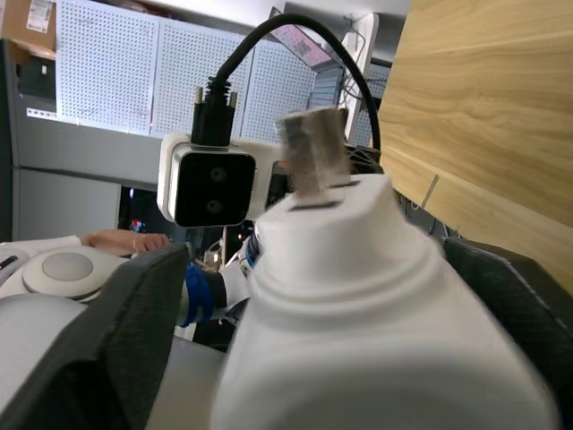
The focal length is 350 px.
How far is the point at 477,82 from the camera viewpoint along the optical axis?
1.269 feet

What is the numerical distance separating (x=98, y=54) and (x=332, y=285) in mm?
1497

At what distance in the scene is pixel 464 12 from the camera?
1.429 feet

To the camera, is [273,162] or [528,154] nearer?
[273,162]

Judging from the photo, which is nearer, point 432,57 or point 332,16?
point 432,57

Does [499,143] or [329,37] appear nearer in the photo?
[329,37]

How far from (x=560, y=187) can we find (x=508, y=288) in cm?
26.8

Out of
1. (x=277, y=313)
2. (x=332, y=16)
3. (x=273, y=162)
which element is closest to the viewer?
(x=277, y=313)

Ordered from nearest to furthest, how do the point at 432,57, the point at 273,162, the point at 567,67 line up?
the point at 273,162 → the point at 567,67 → the point at 432,57

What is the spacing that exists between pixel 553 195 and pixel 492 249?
26.2cm

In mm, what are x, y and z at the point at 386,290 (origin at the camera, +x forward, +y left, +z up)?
(62, -17, -13)

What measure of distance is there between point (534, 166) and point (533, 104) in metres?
0.06

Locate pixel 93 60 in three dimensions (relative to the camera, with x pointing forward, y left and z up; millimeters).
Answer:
(1251, 713, 574)

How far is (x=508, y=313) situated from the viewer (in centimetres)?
6.9

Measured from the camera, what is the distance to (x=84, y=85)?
1.29 m

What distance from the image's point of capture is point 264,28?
0.18 metres

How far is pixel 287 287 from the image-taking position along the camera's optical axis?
67 millimetres

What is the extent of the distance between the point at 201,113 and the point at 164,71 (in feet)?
4.13

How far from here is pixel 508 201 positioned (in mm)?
320

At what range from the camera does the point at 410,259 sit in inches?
2.66

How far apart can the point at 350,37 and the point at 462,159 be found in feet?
2.08

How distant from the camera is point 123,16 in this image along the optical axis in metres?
1.19

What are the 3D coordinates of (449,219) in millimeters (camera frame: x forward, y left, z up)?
(401, -187, -2)
